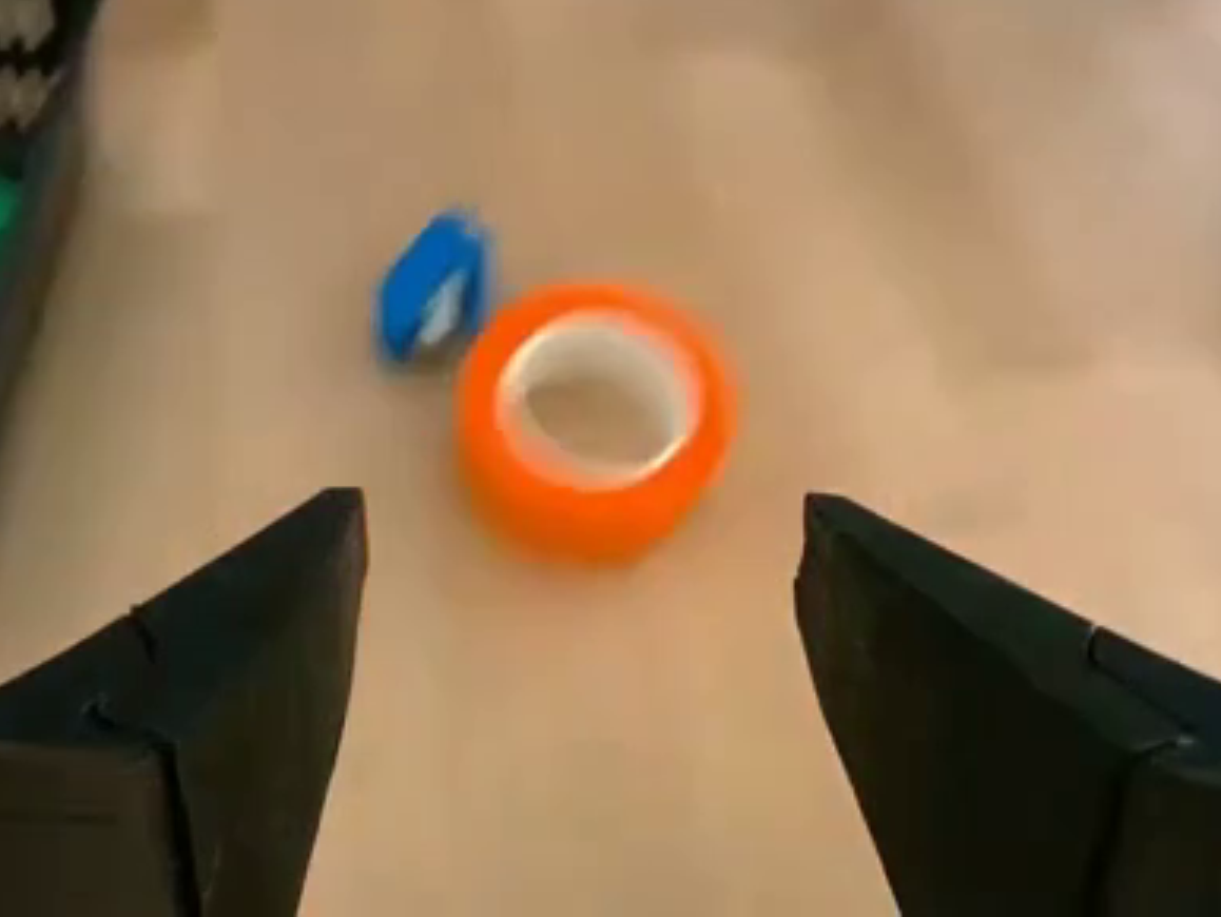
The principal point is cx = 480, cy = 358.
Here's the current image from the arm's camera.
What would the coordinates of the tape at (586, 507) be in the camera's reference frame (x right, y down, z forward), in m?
(0.023, 0.032, 0.220)
